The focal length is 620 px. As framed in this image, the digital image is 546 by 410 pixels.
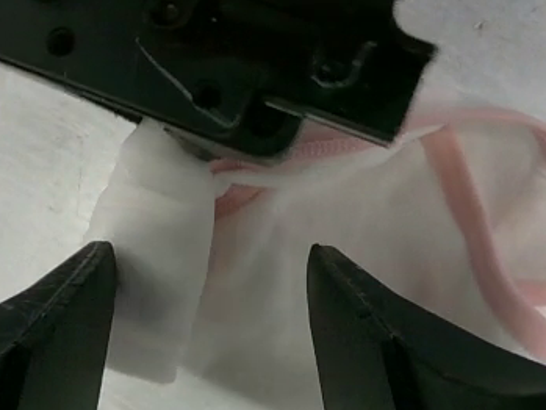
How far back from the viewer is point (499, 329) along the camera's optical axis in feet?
0.585

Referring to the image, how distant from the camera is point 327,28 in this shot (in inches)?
2.77

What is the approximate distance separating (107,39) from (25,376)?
45 mm

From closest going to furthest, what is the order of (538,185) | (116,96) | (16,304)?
(116,96), (16,304), (538,185)

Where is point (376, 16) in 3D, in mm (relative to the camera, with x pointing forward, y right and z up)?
(69, 11, 21)

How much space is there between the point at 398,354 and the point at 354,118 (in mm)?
32

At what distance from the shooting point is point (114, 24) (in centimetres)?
7.4

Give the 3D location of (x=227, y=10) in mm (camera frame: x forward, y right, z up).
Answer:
(72, -5, 23)

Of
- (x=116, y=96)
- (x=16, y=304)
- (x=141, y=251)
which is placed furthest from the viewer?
(x=141, y=251)

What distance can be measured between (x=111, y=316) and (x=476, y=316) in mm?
100

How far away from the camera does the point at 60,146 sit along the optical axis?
18.1cm

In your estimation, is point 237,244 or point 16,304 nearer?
point 16,304

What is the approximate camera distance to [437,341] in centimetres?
9.0

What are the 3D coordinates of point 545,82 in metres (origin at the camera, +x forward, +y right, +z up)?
(0.169, 0.072, 0.033)

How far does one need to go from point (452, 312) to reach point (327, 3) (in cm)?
12.9

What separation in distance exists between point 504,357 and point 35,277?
0.146m

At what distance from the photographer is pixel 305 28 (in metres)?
0.071

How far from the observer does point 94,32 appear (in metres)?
0.075

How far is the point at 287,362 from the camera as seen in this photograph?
0.184 m

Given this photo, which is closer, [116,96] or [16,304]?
[116,96]

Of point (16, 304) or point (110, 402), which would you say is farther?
point (110, 402)

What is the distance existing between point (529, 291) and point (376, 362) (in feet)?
0.338

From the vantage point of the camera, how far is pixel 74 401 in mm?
108
